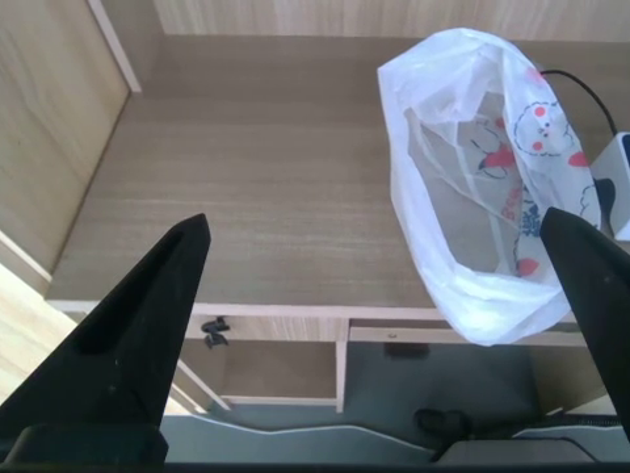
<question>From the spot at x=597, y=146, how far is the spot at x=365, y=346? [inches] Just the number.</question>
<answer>30.3</answer>
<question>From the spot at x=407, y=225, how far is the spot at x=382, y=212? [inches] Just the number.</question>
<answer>4.2</answer>
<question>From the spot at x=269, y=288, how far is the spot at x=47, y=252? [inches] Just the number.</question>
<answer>9.5</answer>
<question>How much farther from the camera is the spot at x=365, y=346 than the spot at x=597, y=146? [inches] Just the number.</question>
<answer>23.6</answer>
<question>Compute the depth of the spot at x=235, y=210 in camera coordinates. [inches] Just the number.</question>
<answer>20.5</answer>
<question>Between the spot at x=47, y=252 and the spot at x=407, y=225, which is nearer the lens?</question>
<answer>spot at x=407, y=225</answer>
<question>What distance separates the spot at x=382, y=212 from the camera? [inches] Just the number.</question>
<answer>20.4</answer>
